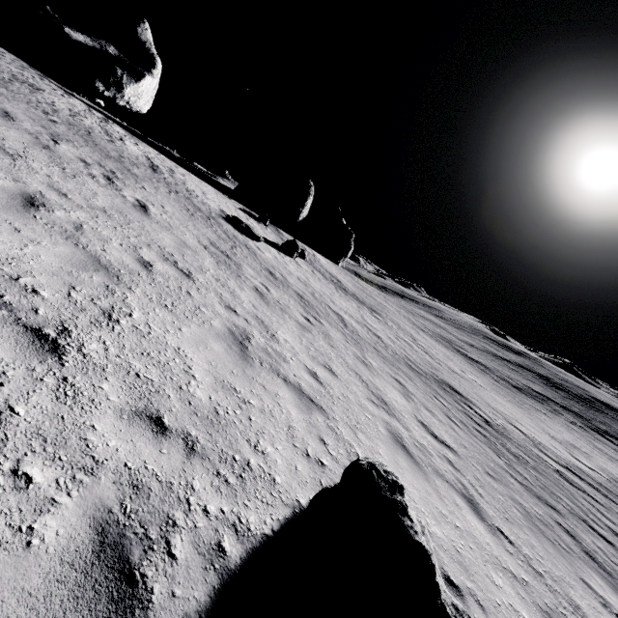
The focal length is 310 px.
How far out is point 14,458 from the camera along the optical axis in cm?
215

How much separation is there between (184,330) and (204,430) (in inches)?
79.0

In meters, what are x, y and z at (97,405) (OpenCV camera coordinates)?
(-1.99, 0.90, 2.90)

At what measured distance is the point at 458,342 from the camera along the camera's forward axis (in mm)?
43031

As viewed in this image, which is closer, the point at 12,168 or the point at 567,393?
the point at 12,168

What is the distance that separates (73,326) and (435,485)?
21.6 feet

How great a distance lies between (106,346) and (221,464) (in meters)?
1.91

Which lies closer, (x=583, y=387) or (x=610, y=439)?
(x=610, y=439)

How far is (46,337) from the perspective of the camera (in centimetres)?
316

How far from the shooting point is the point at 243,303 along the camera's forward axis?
8.00 meters

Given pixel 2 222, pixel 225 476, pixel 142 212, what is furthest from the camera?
pixel 142 212

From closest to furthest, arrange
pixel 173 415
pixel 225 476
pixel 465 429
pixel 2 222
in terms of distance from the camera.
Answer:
pixel 225 476 → pixel 173 415 → pixel 2 222 → pixel 465 429

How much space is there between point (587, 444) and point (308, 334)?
27875 mm

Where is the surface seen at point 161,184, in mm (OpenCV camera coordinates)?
(-6646, -5600, 13945)

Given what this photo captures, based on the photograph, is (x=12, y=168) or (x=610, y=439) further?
(x=610, y=439)

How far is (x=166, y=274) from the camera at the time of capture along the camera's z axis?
6367 millimetres

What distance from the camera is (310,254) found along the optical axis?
116 ft

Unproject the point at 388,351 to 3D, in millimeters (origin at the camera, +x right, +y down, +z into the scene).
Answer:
(4067, 2193, 15773)

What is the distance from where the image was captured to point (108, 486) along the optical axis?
2389 mm

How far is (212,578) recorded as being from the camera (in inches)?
90.7

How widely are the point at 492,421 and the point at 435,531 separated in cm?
1342

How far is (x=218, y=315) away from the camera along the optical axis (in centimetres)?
638

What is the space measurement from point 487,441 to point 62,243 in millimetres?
14045
